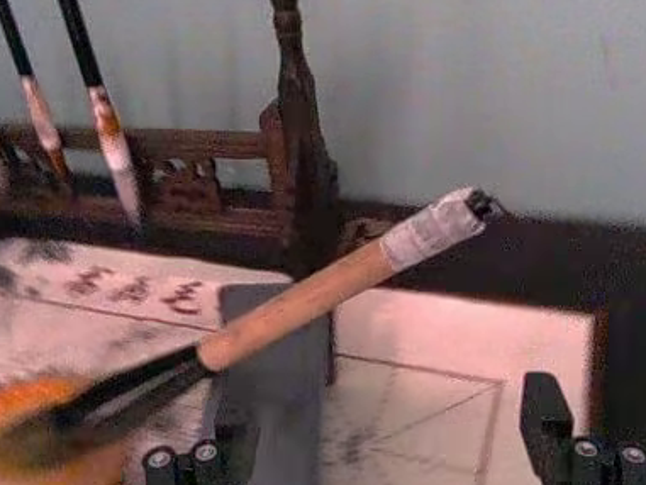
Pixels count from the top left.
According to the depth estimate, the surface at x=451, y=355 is 33 cm from the camera.
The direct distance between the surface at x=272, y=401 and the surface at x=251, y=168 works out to 26 cm.
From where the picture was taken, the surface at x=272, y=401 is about 25 cm away.
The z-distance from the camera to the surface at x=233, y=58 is 44 cm.
